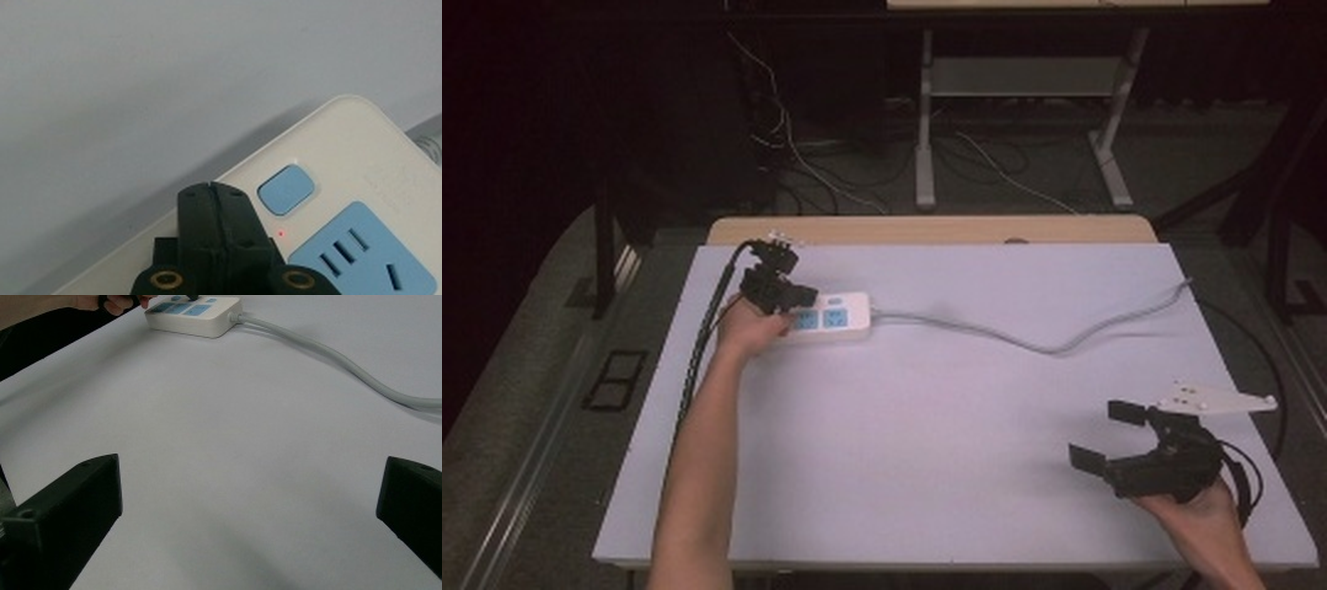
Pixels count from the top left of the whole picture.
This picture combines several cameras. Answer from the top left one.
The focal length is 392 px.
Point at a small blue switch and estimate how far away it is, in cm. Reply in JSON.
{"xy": [286, 189], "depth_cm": 12.1}
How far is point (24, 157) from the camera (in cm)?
14.9
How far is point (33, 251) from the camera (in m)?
0.137
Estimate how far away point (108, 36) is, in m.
0.173
